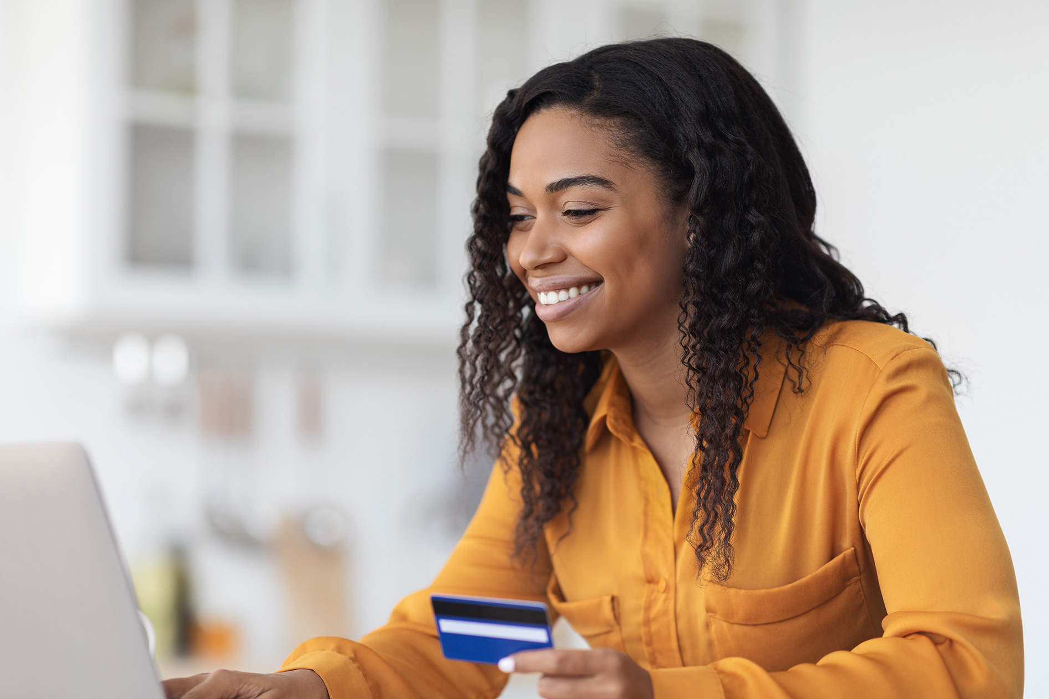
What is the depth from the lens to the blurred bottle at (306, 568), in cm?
327.7
